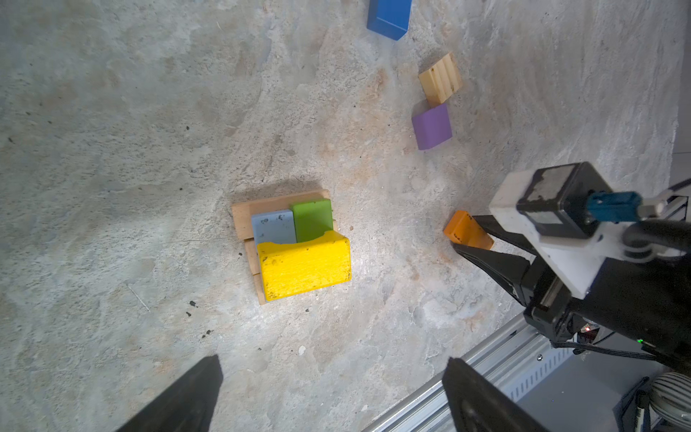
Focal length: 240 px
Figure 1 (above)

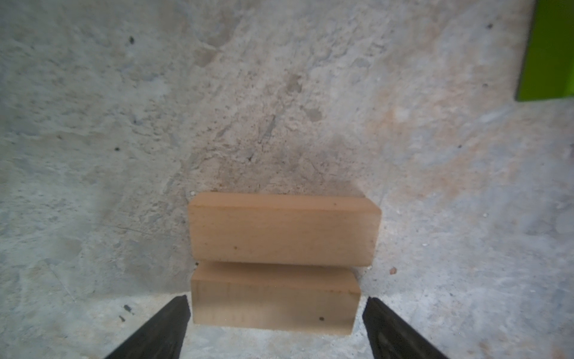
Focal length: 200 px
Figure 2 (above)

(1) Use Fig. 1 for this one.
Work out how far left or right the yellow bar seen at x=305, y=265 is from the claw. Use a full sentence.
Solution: The left-right offset of the yellow bar seen at x=305, y=265 with respect to the end effector is 0.016 m to the left.
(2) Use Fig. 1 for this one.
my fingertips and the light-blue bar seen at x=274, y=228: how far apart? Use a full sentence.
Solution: From the fingertips, the distance to the light-blue bar seen at x=274, y=228 comes to 0.101 m.
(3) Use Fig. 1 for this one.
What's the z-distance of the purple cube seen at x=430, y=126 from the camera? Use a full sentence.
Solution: The range from the camera to the purple cube seen at x=430, y=126 is 0.219 m.
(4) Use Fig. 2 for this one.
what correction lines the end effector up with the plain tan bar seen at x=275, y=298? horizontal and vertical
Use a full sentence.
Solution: You point straight at the plain tan bar seen at x=275, y=298 after moving 0.000 m to the right and 0.008 m up.
